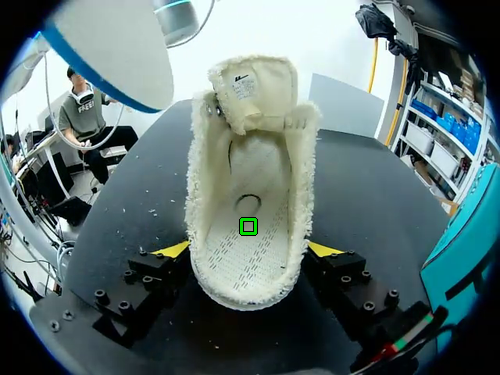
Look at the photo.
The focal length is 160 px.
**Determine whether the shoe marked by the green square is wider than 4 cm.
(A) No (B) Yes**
(B) Yes

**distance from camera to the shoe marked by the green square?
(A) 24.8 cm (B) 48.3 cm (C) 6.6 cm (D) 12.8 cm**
(D) 12.8 cm

